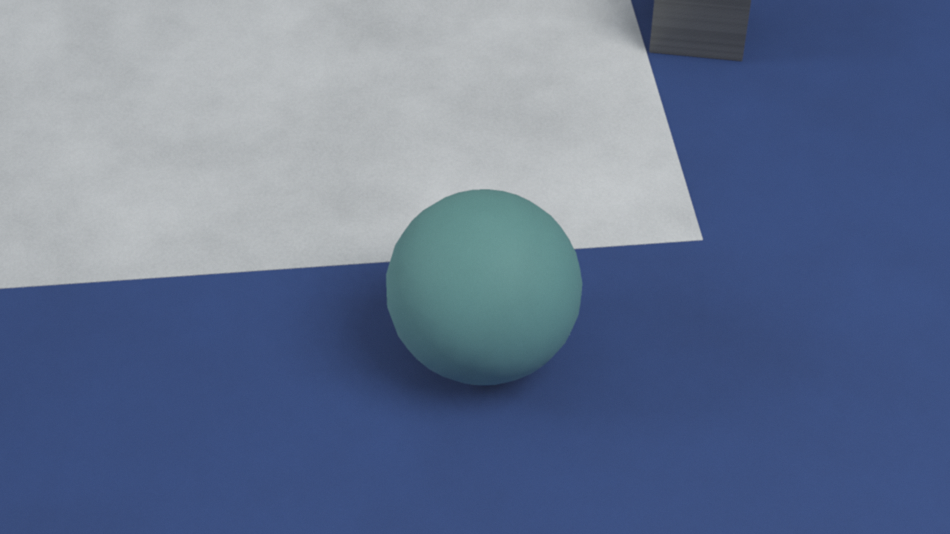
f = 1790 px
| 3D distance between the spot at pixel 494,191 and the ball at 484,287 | 1.4 inches |
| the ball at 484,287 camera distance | 19.4 inches |
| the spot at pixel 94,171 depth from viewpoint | 23.5 inches |
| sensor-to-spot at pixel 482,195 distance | 20.1 inches |
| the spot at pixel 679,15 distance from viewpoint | 25.0 inches |
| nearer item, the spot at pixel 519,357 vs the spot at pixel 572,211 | The spot at pixel 519,357 |
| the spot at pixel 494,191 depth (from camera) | 20.2 inches |
